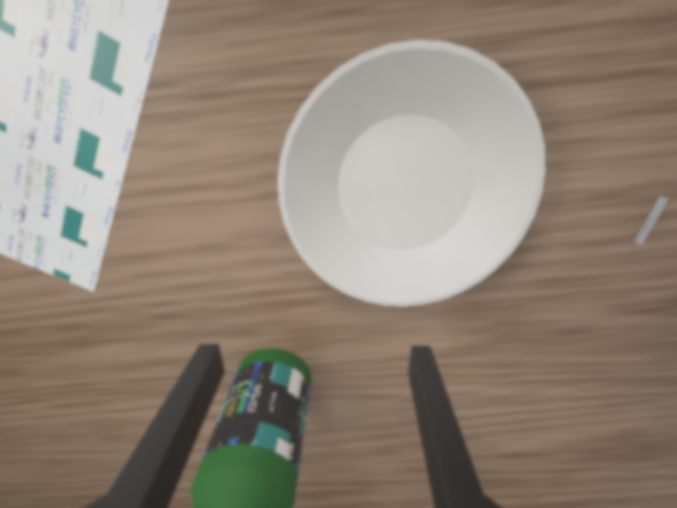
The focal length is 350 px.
* **claw alignment to the bottle (cm; count right and down as positive):** [-4.2, 9.7]
* **closest to fingertips between the driver bit and the plate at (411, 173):** plate
* **in-plane offset from the tool axis to the surface at (302, 505) (cm; count right and down as positive):** [-4.1, 31.7]
* **end effector line-up move for the surface at (423, 57) (cm; use signs: + is right and down):** [4.5, -9.0]
* **hand-cam up/down offset from the gripper's centerline to the surface at (25, 47) (cm; positive means down):** -9.5
* **forward distance from the jaw tips along the tool axis to the bottle (cm):** 2.0
* **the surface at (25, 47) lateral offset from the fingertips (cm; count right as positive):** -14.7
